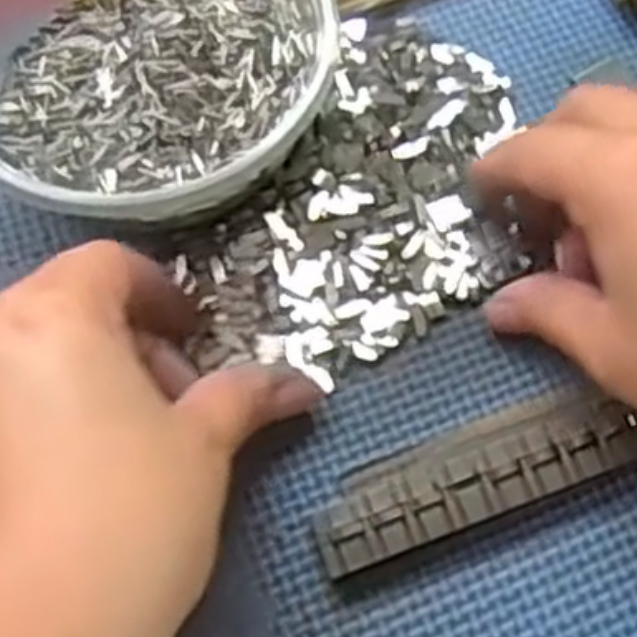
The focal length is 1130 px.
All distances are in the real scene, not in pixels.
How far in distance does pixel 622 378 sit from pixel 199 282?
5.14 inches

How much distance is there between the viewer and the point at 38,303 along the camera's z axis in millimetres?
261

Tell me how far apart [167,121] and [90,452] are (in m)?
0.128

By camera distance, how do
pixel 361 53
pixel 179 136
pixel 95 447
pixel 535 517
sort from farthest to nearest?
pixel 361 53, pixel 179 136, pixel 535 517, pixel 95 447

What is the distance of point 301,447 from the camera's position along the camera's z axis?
0.325 m

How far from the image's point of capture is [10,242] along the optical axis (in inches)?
14.26

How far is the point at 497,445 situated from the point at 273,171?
0.362ft

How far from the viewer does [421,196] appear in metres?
0.344

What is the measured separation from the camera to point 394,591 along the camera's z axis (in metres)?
0.305

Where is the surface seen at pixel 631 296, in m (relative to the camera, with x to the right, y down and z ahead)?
(0.075, -0.005, 0.264)

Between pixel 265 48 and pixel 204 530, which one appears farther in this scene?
pixel 265 48

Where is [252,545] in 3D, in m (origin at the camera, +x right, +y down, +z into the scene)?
(-0.017, 0.061, 0.313)

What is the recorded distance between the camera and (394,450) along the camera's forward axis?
1.059ft

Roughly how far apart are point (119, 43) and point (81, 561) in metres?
0.183

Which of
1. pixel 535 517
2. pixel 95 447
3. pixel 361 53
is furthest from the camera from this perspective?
pixel 361 53

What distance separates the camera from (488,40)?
0.380 m

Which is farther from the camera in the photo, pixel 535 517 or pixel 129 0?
pixel 129 0

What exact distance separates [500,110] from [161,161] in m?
0.111

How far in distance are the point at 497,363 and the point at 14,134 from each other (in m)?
0.160

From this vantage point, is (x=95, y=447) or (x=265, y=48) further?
(x=265, y=48)

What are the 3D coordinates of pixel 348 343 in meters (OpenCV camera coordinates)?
(0.009, 0.007, 0.333)

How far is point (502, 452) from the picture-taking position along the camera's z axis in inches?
12.11

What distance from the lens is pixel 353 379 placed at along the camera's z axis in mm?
332
